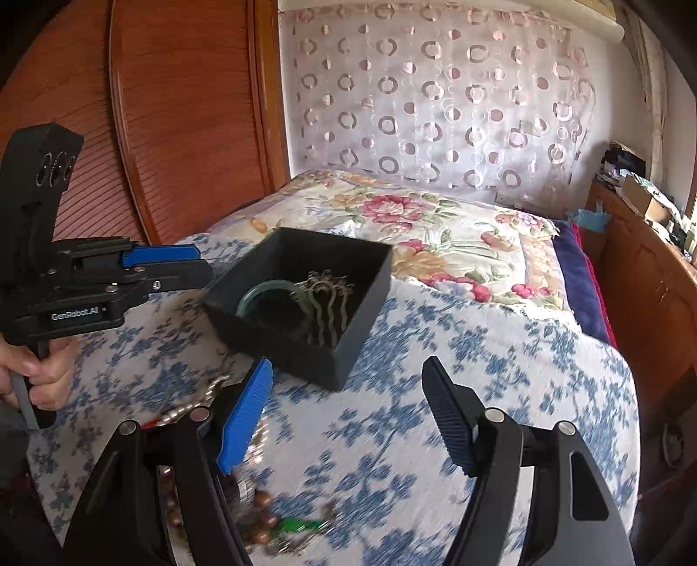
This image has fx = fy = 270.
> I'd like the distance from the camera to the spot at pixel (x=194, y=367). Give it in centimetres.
roughly 21.2 centimetres
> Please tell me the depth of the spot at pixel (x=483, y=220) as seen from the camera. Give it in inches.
roughly 39.6 inches
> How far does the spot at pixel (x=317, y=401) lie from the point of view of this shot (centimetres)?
roughly 19.0 centimetres
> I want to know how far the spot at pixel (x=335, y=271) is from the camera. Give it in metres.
roughly 0.275 metres
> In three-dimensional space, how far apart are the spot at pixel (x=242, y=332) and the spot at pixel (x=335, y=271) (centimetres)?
roughly 11.9 centimetres
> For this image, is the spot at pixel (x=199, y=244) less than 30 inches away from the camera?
yes
